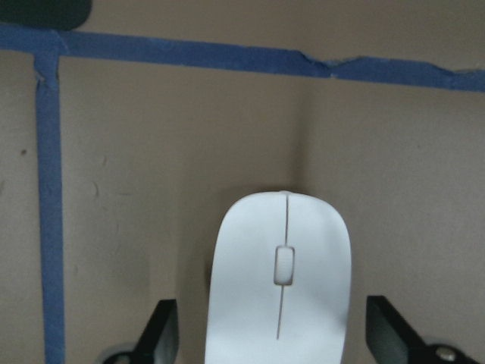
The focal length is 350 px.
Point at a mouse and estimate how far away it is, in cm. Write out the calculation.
Position in the image: (280, 292)
Edges: (212, 275), (349, 284)
Span in pixels = √((349 - 212)² + (284 - 275)²) = 137 px
True span ≈ 5.7 cm
Depth = focal length × true span / span in pixels = 350 × 5.7 / 137 = 14.6 cm
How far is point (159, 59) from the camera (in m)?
0.145
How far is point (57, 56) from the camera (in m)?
0.144
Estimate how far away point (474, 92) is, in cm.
14.9
